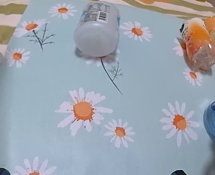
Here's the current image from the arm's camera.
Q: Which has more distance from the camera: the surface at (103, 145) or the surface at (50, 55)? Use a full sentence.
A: Between the surface at (103, 145) and the surface at (50, 55), the one that lies farther from the camera is the surface at (50, 55).
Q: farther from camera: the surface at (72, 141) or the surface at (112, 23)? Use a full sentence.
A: Of the surface at (72, 141) and the surface at (112, 23), the camera is farther from the surface at (112, 23).
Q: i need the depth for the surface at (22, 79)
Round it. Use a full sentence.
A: The depth of the surface at (22, 79) is 0.24 metres.
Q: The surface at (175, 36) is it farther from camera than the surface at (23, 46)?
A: yes
